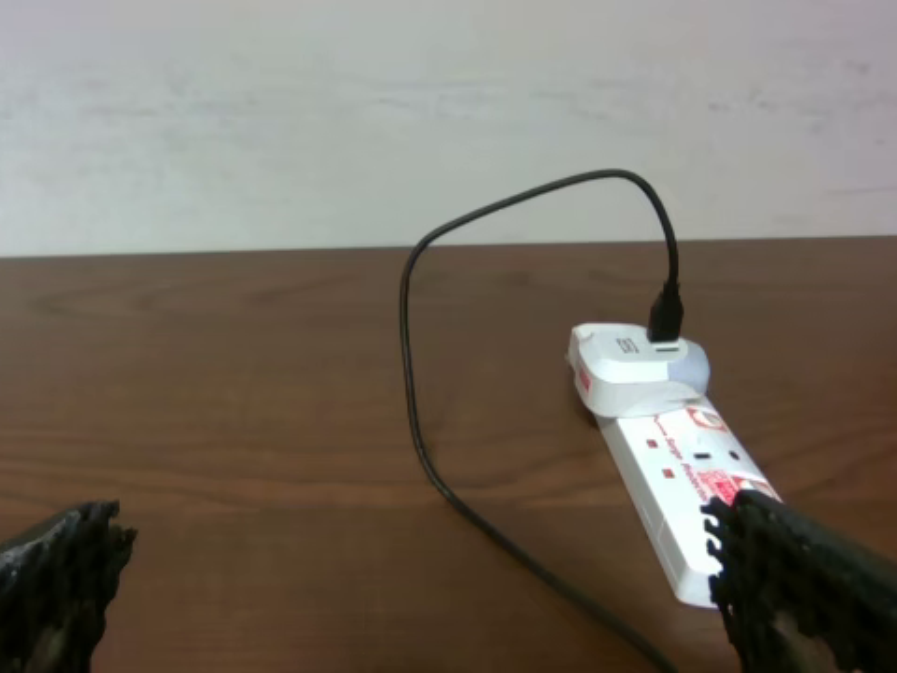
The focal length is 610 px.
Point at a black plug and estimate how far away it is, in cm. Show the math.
Location: (664, 326)
Endpoints: (662, 340), (671, 283)
Size in the image = √((671 - 662)² + (340 - 283)²) = 58 px
True size ≈ 3.3 cm
Depth = focal length × true size / size in the image = 610 × 3.3 / 58 = 34.7 cm
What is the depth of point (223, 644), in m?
0.26
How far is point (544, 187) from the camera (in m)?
0.58
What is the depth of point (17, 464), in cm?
35.9
